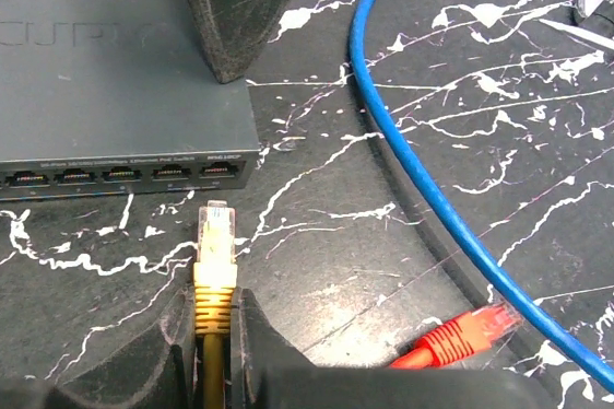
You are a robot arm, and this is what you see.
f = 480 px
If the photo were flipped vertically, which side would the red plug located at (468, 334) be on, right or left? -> right
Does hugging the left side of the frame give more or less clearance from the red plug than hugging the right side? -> more
